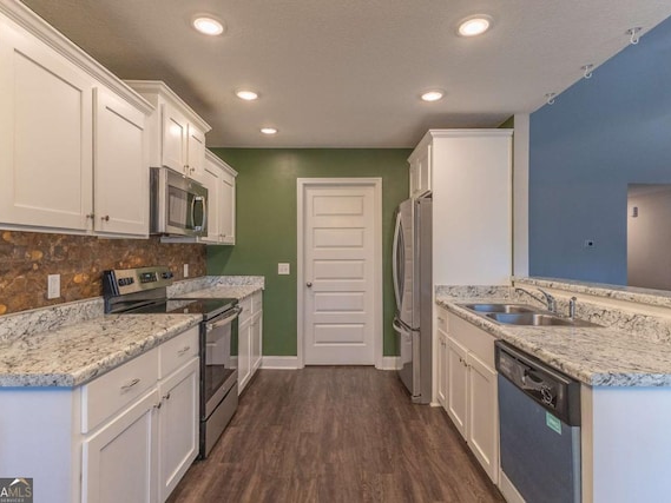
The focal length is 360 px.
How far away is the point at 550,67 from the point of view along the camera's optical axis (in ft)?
7.29

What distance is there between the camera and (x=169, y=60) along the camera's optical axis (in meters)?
2.13

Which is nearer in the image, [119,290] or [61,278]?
[61,278]

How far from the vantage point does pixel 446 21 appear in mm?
1761

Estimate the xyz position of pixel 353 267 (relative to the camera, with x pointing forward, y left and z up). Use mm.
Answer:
(4110, -204, -192)

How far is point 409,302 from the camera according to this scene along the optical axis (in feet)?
10.5

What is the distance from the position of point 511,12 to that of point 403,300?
229cm

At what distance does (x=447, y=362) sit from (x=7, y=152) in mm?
2767

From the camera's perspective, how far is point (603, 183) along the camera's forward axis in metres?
4.47

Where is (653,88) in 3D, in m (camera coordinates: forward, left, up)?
(4.26, -3.81, 1.95)

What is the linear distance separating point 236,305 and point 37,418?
1772mm

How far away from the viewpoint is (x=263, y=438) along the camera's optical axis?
2495mm

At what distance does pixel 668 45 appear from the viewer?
3.95 meters

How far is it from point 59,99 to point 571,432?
92.2 inches

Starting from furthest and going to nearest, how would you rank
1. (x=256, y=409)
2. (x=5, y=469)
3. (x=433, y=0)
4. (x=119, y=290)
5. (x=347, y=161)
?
(x=347, y=161) > (x=256, y=409) > (x=119, y=290) > (x=433, y=0) > (x=5, y=469)

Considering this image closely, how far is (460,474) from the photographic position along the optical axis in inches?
82.9

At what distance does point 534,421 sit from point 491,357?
0.49 meters

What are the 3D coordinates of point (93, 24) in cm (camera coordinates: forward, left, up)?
(181, 124, 116)

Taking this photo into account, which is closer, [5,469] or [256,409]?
[5,469]

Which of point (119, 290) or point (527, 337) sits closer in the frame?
point (527, 337)

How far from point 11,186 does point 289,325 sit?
3049 millimetres

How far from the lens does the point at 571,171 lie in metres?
4.33

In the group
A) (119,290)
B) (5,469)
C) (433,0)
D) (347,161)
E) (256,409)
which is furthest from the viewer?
(347,161)
